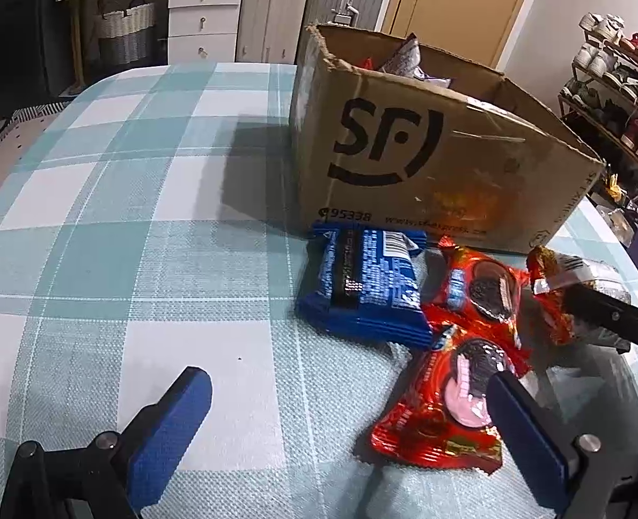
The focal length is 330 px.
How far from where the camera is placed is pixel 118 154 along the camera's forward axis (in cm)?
24.0

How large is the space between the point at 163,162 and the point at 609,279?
13.43 inches

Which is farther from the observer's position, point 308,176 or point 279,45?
point 279,45

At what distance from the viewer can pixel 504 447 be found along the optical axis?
0.131m

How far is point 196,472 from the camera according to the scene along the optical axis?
11.1cm

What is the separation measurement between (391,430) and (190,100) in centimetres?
36.3

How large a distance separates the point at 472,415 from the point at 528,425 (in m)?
0.049

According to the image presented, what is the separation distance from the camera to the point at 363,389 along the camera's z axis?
14.8 centimetres

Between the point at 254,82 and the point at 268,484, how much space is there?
16.15 inches

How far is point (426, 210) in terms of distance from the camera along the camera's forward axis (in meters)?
0.190

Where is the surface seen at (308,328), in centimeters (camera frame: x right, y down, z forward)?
(-0.6, 3.5, 16.6)

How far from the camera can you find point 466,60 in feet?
0.801

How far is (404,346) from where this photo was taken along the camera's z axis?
153 millimetres

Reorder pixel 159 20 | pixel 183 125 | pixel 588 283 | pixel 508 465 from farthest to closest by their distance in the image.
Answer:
pixel 159 20 → pixel 183 125 → pixel 588 283 → pixel 508 465

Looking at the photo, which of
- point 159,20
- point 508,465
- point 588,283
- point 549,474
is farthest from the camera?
point 159,20

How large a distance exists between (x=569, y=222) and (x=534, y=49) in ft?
7.541

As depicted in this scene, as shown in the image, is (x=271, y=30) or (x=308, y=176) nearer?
(x=308, y=176)

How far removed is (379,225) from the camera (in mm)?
198

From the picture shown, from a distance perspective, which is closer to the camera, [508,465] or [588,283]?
[508,465]

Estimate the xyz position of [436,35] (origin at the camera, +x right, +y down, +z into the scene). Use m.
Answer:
(0.753, -1.540, 1.772)

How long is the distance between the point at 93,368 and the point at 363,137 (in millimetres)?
176

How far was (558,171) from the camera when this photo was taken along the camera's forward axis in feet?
0.533

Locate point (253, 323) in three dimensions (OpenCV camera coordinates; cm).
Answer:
(-3.4, 3.2, 16.3)
